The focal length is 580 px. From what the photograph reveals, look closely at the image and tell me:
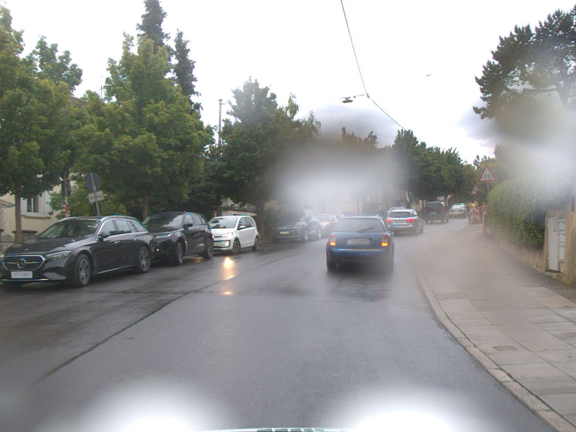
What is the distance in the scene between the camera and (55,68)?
55.9ft

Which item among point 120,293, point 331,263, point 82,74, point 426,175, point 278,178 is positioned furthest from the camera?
point 426,175

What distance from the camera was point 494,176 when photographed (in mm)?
24158

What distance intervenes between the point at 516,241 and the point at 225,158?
20.1 meters

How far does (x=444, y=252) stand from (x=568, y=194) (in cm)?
824

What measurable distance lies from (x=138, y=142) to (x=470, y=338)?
14.8 metres

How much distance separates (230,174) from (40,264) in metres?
19.5

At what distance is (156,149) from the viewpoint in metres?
20.1

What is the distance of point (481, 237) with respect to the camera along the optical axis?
24.7m

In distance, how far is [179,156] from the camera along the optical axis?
71.5ft

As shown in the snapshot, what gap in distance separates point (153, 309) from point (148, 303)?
68 cm

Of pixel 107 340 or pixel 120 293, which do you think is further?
pixel 120 293

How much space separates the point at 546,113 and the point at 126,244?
1049 cm

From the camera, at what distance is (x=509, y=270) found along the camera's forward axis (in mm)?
13074

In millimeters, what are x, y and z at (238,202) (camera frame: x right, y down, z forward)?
(-3009, -766, 35565)

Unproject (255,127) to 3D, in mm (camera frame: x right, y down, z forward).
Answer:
(-1848, -4789, 32995)

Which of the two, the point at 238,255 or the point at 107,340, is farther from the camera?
the point at 238,255

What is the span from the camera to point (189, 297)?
1041cm

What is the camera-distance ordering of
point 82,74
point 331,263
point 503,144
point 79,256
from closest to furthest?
1. point 79,256
2. point 331,263
3. point 82,74
4. point 503,144

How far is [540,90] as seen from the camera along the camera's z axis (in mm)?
45327

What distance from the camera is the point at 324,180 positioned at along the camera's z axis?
54.2 metres

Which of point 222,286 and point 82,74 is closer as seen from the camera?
point 222,286

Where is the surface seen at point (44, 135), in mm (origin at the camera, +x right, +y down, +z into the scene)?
(-6184, -1958, 14586)
